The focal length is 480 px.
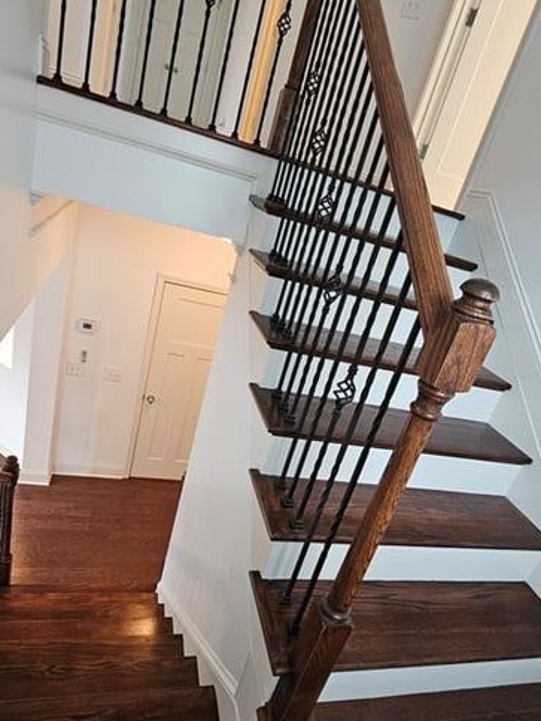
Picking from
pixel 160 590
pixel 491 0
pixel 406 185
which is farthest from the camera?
pixel 160 590

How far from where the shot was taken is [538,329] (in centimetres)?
173

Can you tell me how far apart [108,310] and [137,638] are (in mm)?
2750

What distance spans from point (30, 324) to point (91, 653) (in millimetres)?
2703

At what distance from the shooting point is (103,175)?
6.43 ft

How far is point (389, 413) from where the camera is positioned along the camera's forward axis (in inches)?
64.0

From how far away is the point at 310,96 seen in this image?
1.73 meters

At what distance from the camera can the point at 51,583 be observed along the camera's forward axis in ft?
11.7

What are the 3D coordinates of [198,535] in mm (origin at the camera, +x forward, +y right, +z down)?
(2221, -332, 826)

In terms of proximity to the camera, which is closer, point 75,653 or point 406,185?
point 406,185

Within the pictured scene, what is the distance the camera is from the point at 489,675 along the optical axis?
1.32 metres

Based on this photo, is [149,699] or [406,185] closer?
[406,185]

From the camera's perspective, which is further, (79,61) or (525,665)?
(79,61)

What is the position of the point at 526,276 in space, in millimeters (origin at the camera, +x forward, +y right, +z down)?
(1820, 968, -310)

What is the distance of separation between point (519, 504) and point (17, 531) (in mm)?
3879

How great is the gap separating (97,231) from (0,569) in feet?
8.38

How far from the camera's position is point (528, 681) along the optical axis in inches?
54.6

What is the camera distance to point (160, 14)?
5171 mm

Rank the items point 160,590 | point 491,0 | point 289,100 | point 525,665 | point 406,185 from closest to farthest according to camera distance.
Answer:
point 406,185 → point 525,665 → point 289,100 → point 491,0 → point 160,590

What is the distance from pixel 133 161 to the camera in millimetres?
1953

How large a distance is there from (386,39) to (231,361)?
121cm

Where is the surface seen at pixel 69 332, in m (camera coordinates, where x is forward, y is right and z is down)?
(4.22, -1.73, -0.22)

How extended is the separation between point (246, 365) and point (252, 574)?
749 millimetres
